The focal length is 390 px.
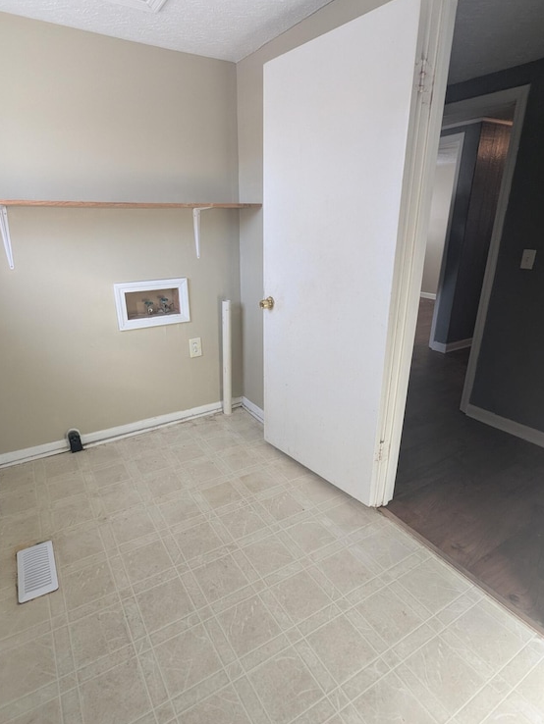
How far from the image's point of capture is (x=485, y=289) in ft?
8.66

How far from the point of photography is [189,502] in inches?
73.6

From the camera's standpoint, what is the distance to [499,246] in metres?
2.53

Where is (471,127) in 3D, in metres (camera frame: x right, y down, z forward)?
(1.78, -2.10, 3.53)

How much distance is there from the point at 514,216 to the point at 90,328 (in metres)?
2.63

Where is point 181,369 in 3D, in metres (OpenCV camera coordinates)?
(-0.61, 0.05, 2.54)

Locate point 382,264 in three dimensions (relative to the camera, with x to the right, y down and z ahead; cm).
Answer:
(42, -38, 151)

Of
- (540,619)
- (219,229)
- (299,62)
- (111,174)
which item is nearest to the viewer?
(540,619)

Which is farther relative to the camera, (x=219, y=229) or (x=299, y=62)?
(x=219, y=229)

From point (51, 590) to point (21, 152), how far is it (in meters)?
1.92

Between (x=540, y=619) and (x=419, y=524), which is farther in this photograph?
(x=419, y=524)

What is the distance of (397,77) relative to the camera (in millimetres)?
1328

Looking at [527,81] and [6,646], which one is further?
[527,81]

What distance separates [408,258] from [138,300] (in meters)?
1.55

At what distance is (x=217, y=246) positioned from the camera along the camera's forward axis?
2.47 metres

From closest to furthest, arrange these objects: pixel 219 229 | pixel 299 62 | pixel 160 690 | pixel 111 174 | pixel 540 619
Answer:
pixel 160 690 < pixel 540 619 < pixel 299 62 < pixel 111 174 < pixel 219 229

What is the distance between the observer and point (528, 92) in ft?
7.46

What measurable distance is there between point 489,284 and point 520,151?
781mm

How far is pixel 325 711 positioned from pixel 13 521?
150 cm

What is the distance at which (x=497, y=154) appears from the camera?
3707 mm

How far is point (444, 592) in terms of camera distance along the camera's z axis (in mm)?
1448

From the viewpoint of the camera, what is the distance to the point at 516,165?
94.4 inches

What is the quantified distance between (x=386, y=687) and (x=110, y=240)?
2249mm
